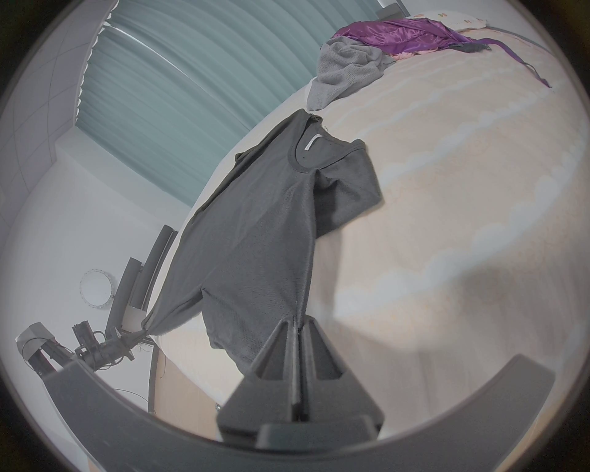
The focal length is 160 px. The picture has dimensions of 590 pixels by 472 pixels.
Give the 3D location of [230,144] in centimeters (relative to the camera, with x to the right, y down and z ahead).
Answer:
(-71.0, -101.8, 155.6)

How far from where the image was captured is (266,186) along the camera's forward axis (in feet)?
0.815

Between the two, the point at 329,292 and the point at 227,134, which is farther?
the point at 227,134

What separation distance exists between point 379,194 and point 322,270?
0.069 metres

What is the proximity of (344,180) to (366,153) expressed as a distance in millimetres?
37

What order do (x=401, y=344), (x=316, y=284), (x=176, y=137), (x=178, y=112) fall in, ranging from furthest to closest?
(x=176, y=137) → (x=178, y=112) → (x=316, y=284) → (x=401, y=344)

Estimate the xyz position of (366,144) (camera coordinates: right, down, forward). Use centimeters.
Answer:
(7.3, -9.3, 14.1)

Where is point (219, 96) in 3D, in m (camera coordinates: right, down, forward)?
(-0.717, -1.328, 1.125)

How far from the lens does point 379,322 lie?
0.071 metres

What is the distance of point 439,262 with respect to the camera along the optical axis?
6.3 cm

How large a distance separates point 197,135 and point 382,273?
82.51 inches

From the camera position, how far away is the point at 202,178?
1.918m

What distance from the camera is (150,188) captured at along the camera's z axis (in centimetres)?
184.9

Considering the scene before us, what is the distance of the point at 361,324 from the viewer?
0.076 meters

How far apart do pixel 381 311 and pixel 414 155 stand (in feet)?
0.384

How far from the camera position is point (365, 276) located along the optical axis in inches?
3.46

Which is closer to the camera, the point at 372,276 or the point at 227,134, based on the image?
the point at 372,276

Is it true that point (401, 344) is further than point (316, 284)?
No

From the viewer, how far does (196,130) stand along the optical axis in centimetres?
137.8

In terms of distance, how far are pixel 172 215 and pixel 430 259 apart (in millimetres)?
2790

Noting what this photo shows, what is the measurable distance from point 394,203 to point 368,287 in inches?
2.28

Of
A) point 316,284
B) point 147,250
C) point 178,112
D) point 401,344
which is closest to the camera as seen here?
point 401,344

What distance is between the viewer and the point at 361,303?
8.2 cm
